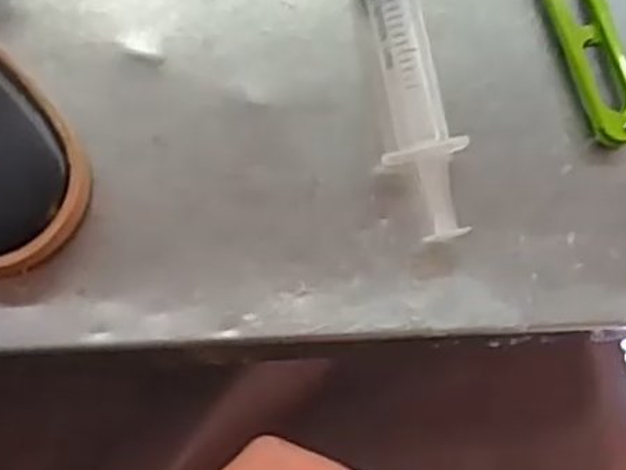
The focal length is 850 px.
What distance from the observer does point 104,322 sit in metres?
0.27

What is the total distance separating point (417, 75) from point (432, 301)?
7.2 cm

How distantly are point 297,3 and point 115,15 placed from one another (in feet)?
0.19

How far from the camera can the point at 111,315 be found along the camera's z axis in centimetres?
26.7

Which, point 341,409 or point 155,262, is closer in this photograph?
point 155,262

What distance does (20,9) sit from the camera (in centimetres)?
27.7

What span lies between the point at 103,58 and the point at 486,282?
14.1 centimetres

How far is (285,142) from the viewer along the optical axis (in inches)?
10.96

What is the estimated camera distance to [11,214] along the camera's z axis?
0.833ft

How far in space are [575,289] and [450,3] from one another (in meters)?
0.10

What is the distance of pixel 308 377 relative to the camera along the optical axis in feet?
1.28

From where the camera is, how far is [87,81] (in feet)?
0.90

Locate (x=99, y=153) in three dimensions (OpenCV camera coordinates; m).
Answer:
(-0.066, -0.025, 0.271)

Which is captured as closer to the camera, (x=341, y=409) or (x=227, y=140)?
(x=227, y=140)

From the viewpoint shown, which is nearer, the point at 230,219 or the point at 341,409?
the point at 230,219

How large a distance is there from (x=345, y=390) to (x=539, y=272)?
14.7 cm

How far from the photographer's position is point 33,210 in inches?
10.03

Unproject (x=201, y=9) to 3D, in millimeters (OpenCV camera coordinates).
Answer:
(-35, -72, 281)

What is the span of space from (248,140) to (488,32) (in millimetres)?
90

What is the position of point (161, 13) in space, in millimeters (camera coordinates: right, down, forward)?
(-48, -70, 280)

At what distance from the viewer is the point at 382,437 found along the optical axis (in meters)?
0.39
